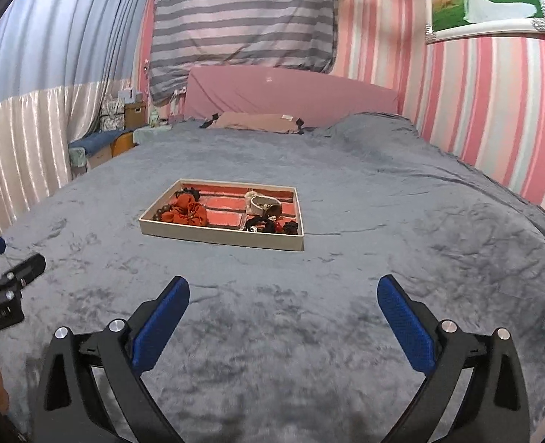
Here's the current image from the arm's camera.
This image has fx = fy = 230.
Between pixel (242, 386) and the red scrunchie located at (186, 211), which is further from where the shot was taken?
It's the red scrunchie located at (186, 211).
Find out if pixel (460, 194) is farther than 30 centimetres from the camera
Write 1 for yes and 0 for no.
1
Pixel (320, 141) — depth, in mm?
The depth is 1464 millimetres.
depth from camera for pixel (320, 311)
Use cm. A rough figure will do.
Its depth is about 31 centimetres.
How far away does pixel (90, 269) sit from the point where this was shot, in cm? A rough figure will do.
It's roughly 31 centimetres from the lens.
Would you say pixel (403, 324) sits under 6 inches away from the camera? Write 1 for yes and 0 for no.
1
